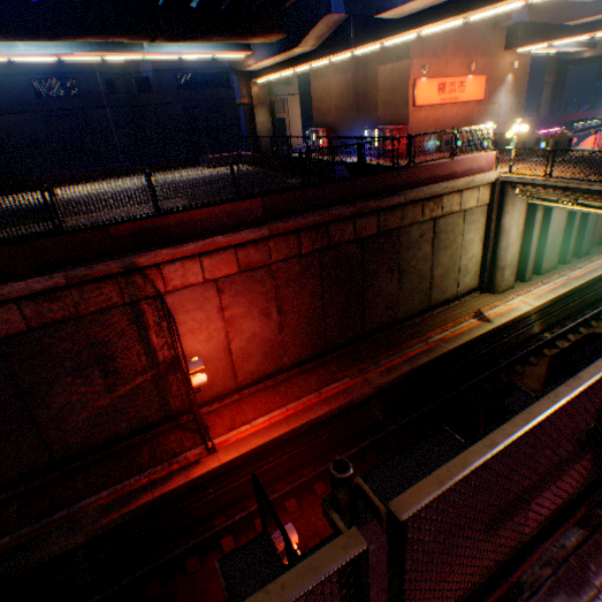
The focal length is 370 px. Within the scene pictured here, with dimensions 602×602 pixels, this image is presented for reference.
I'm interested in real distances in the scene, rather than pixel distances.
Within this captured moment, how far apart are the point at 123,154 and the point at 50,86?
7.96 metres

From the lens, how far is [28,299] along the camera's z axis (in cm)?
983

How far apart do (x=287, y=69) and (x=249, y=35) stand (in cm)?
507

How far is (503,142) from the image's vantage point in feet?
72.6

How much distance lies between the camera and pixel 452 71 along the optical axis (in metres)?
23.7

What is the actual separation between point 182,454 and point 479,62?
96.9 ft

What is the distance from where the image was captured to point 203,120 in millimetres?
40235

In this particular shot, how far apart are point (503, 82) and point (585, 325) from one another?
19.1 m

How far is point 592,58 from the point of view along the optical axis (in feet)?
148

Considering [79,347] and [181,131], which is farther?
[181,131]

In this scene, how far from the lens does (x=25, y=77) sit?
31.7 metres

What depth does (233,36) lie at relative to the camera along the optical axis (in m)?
20.0

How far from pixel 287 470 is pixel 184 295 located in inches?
267

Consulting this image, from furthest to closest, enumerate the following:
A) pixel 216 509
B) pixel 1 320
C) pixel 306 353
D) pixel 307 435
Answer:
pixel 306 353 > pixel 307 435 > pixel 216 509 > pixel 1 320

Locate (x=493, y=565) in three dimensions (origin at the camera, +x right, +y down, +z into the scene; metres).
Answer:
(1.00, 1.37, 1.99)

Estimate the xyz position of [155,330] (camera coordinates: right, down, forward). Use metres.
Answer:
(-4.63, 0.93, 11.90)

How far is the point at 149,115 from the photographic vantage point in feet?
127

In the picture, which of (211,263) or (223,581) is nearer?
(223,581)

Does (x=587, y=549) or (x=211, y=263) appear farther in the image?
(x=211, y=263)

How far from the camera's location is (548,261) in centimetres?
2083

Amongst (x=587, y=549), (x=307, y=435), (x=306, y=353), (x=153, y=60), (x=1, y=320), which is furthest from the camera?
(x=153, y=60)

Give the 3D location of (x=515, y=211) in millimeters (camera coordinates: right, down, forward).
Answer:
(10415, -4391, 17557)

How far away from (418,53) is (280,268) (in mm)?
18443
